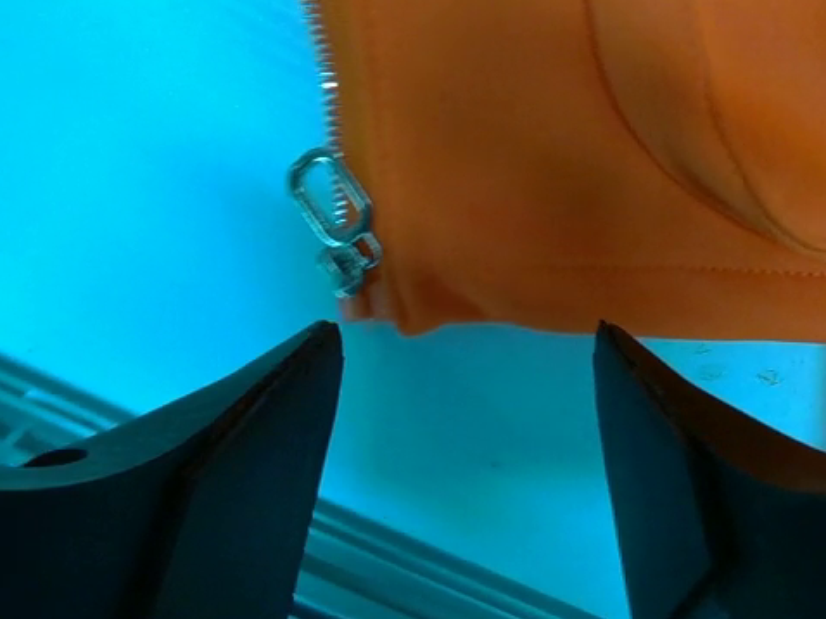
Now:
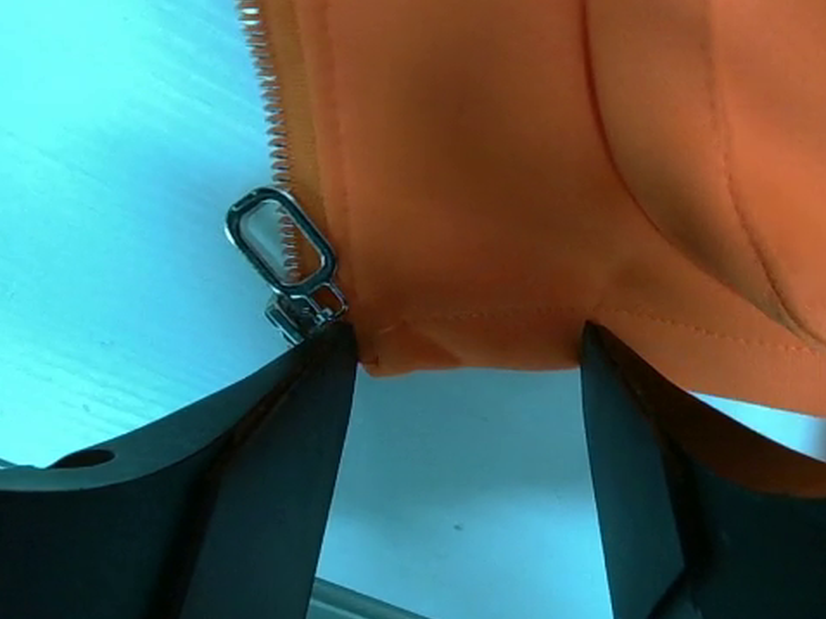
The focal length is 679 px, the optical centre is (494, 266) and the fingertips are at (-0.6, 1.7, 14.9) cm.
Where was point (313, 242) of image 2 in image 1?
[354, 199]
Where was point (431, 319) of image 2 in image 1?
[461, 267]
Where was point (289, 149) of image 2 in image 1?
[339, 118]
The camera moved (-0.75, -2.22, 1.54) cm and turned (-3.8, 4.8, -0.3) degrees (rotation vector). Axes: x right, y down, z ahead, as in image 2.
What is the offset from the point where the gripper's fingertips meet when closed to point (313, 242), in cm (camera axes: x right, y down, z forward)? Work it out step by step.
Match in image 1: (354, 199)
Lens distortion: small
Without the rotation = (354, 199) rotated by (3.8, -4.8, 0.3) degrees = (292, 150)
Shift in y = 150 - 242 = -92 px
Pixels from centre = 150 - 266 = -116 px
Depth = (focal length × move down - pixels from centre × move ahead) / shift = (679 × (-2.22) - (-116) × 1.54) / (-92) = (-1507.38 - (-178.64)) / (-92) = -1328.74 / (-92) = 14.4 cm
Right of the camera = (x - centre x) × depth / focal length = (313 - 494) × 14.4 / 679 = -3.8 cm
Down from the camera = (y - centre y) × depth / focal length = (242 - 266) × 14.4 / 679 = -0.5 cm
From the fingertips = (right, down, depth) - fingertips = (-3.8, -0.5, 14.4) - (-0.6, 1.7, 14.9) = (-3.2, -2.2, -0.5) cm
Is that point where the fingertips would close? maybe
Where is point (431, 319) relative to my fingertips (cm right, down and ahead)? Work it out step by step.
Match in image 1: (461, 267)
Lens distortion: small
Without the rotation = (461, 267) rotated by (3.8, -4.8, 0.3) degrees = (404, 221)
Shift in y = 221 - 319 = -98 px
Pixels from centre = 221 - 266 = -45 px
Depth = (focal length × move down - pixels from centre × move ahead) / shift = (679 × (-2.22) - (-45) × 1.54) / (-98) = (-1507.38 - (-69.3)) / (-98) = -1438.08 / (-98) = 14.7 cm
Right of the camera = (x - centre x) × depth / focal length = (431 - 494) × 14.7 / 679 = -1.4 cm
Down from the camera = (y - centre y) × depth / focal length = (319 - 266) × 14.7 / 679 = 1.1 cm
From the fingertips = (right, down, depth) - fingertips = (-1.4, 1.1, 14.7) - (-0.6, 1.7, 14.9) = (-0.8, -0.6, -0.2) cm
Is that point where the fingertips would close? yes
